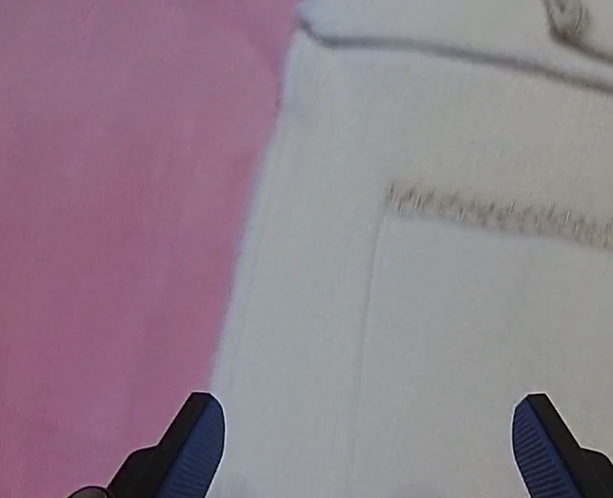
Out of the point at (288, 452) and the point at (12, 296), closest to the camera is the point at (288, 452).
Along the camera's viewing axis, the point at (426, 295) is 8.9 in out.
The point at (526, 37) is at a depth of 11.3 in.
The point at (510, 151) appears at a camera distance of 9.9 in.
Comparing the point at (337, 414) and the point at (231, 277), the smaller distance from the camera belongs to the point at (337, 414).
